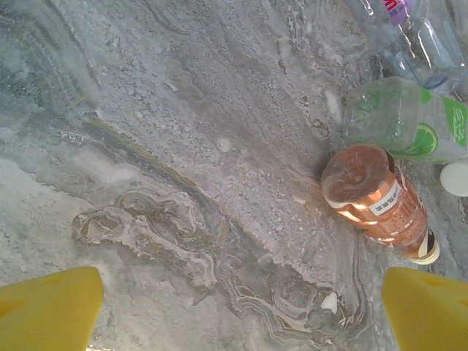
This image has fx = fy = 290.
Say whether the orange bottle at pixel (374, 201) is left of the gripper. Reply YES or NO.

NO

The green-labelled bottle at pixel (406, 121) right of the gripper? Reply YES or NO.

YES

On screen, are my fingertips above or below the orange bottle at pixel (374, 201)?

below

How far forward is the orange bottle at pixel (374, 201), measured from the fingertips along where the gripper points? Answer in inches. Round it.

approx. 4 inches

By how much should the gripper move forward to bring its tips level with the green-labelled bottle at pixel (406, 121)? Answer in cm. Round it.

approx. 14 centimetres

